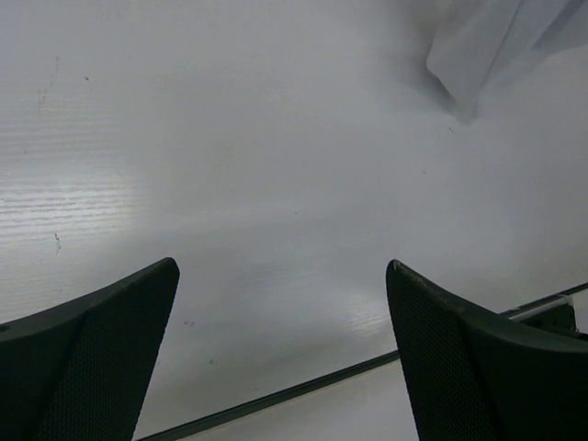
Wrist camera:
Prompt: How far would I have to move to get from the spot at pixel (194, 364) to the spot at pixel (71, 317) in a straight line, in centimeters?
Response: 24.2 cm

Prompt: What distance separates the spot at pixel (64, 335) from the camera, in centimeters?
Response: 7.7 cm

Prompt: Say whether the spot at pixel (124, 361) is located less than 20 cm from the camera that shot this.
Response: yes

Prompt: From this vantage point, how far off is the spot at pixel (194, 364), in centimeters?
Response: 30.4 cm

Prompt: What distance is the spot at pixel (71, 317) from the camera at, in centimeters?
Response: 8.5 cm

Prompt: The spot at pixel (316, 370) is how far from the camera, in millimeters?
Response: 354 mm

